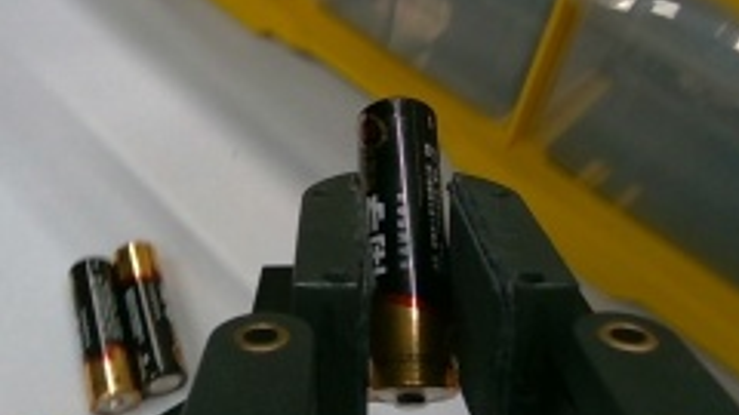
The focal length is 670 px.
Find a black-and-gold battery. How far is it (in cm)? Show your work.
Location: (152, 342)
Endpoints: (127, 243), (167, 392)
Span in the image = √((167 - 127)² + (392 - 243)²) = 154 px
Real span ≈ 4.9 cm
Depth = focal length × real span / span in the image = 670 × 4.9 / 154 = 21.3 cm
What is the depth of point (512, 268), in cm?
8.0
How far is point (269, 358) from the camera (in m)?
0.068
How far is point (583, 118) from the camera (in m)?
0.215
